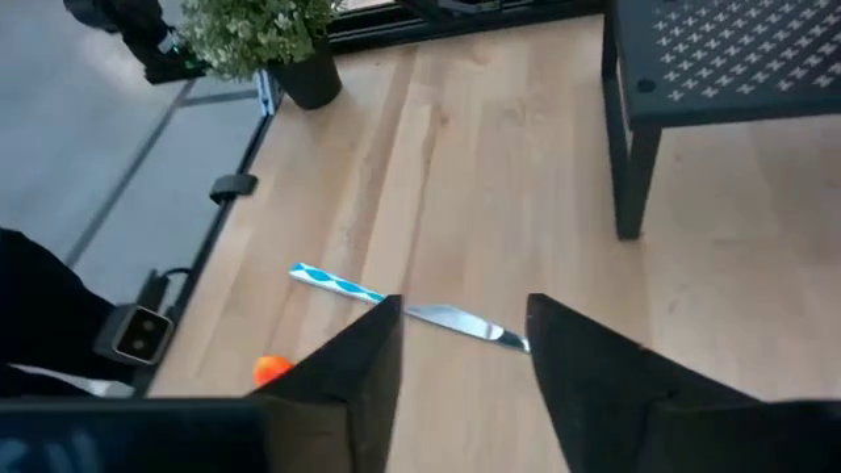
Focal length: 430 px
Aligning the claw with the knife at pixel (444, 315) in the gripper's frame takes 0.3 inches to the right and 4.9 inches down.
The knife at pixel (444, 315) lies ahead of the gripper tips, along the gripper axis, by 8.0 inches.
